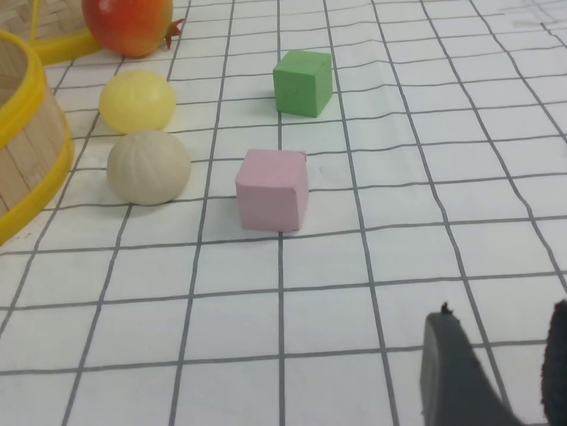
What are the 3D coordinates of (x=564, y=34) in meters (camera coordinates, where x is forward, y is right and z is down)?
(0.449, 0.235, -0.149)

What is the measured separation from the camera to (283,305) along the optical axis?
278 millimetres

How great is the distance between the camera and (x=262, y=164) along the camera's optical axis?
0.309 meters

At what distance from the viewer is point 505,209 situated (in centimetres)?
30.9

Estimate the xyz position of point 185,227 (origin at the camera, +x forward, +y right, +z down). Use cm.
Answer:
(32.8, -6.0, 0.9)

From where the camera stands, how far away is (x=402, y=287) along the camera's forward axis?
0.276m

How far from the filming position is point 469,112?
0.384 meters

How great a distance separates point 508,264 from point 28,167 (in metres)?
0.287

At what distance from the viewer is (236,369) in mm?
253

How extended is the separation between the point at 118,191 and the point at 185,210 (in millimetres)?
43

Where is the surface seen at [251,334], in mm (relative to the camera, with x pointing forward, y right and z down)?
(267, -16, 61)

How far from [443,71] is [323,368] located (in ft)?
0.920

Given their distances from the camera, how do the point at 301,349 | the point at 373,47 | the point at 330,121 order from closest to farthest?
the point at 301,349 → the point at 330,121 → the point at 373,47

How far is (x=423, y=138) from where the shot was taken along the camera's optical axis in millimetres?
368

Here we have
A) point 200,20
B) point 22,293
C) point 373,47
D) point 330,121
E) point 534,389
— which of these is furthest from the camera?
point 200,20

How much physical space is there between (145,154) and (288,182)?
9.4 cm

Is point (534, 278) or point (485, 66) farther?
point (485, 66)

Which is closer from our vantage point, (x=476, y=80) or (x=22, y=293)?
(x=22, y=293)

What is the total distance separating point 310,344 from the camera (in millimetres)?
259

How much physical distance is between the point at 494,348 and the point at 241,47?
0.360 metres

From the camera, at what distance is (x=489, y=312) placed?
0.260 metres

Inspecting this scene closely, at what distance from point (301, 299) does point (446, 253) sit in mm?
83

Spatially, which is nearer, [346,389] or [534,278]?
[346,389]
